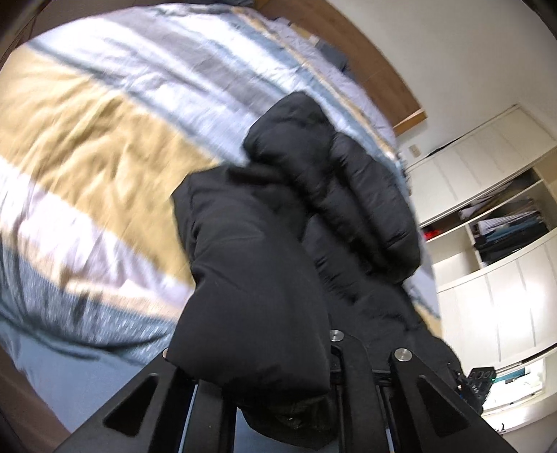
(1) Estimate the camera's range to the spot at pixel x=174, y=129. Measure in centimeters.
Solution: 26.8 cm
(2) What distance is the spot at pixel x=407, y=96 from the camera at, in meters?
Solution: 1.518 m
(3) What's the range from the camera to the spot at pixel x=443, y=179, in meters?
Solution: 1.725 m
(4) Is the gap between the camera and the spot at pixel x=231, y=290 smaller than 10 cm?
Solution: yes
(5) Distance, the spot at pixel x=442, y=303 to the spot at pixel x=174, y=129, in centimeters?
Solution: 184.9 cm
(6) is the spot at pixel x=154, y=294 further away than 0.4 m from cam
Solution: no
